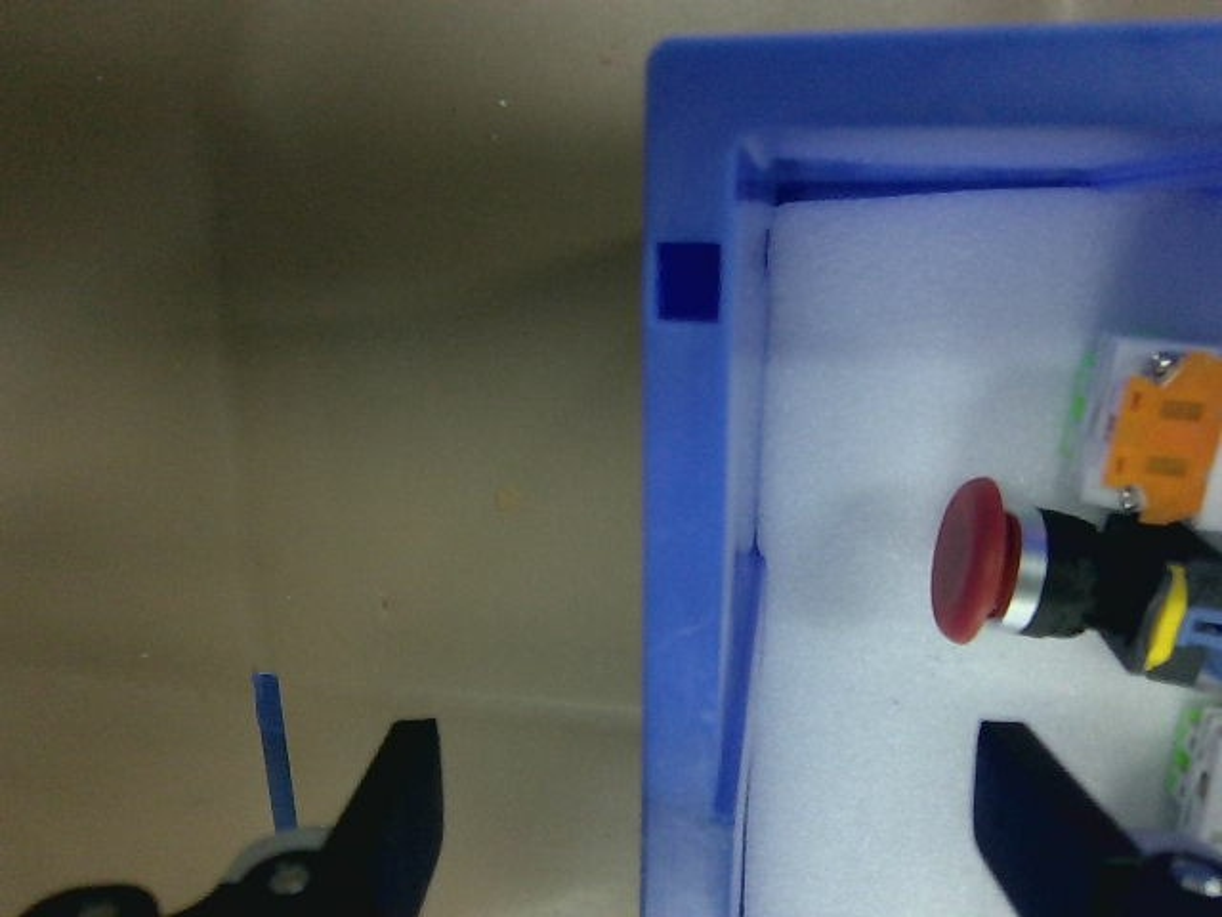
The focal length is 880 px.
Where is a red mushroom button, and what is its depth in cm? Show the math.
Position in the image: (976, 556)
Edges: (962, 643), (984, 479)
Size in the image = √((984 - 962)² + (643 - 479)²) = 165 px
True size ≈ 3.7 cm
Depth = focal length · true size / size in the image = 880 · 3.7 / 165 = 19.7 cm
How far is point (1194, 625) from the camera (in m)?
0.182
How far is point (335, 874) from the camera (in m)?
0.106
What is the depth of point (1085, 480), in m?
0.195
